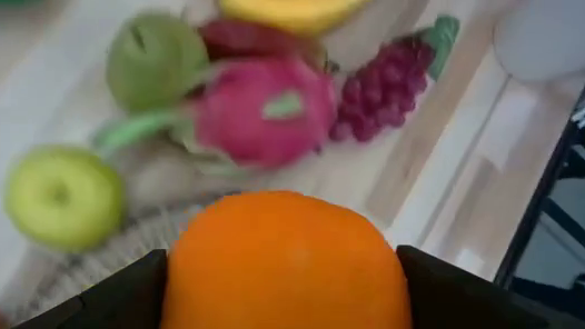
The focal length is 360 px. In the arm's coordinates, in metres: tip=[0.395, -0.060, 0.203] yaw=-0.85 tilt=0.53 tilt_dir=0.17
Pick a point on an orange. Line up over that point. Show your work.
Orange: pixel (287, 328)
Going straight down, the gripper lands at: (278, 266)
Error right in the picture ≈ -0.008 m, ignoring height (the point only appears right of the landing spot because of the viewpoint)
Error up in the picture ≈ -0.011 m
Picture right, in the arm's axes = (cos(yaw), sin(yaw)) = (cos(-0.85), sin(-0.85)) = (0.660, -0.751)
Picture up, in the arm's axes = (-sin(yaw), cos(yaw)) = (0.751, 0.660)
Move = error right * picture right + error up * picture up = -0.008 * (0.660, -0.751) + (-0.011) * (0.751, 0.660) = (-0.014, -0.001) m
Target = tip + move = (0.395, -0.060) + (-0.014, -0.001) = (0.381, -0.061) m
Length of the move = sqrt((-0.014)^2 + (-0.001)^2) = 0.014 m
Lined up before the move (within 0.02 m)? 0.014 < 0.02, so yes
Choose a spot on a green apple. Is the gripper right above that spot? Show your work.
Green apple: pixel (65, 203)
Going straight down, the gripper lands at: (278, 266)
Error right in the picture ≈ -0.086 m
Error up in the picture ≈ 0.031 m
Picture right, in the arm's axes = (cos(yaw), sin(yaw)) = (cos(-0.85), sin(-0.85)) = (0.660, -0.751)
Picture up, in the arm's axes = (-sin(yaw), cos(yaw)) = (0.751, 0.660)
Move = error right * picture right + error up * picture up = -0.086 * (0.660, -0.751) + 0.031 * (0.751, 0.660) = (-0.033, 0.085) m
Target = tip + move = (0.395, -0.060) + (-0.033, 0.085) = (0.362, 0.025) m
Length of the move = sqrt((-0.033)^2 + 0.085^2) = 0.091 m
Lined up (within 0.02 m)? 0.091 >= 0.02, so no
